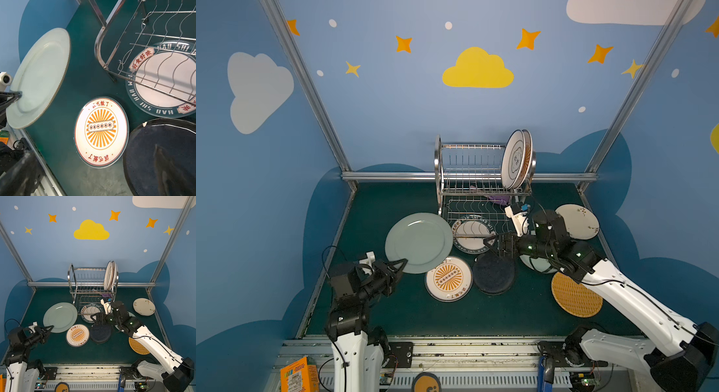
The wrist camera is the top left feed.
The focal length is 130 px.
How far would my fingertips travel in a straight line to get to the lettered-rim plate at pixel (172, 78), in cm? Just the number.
30.8

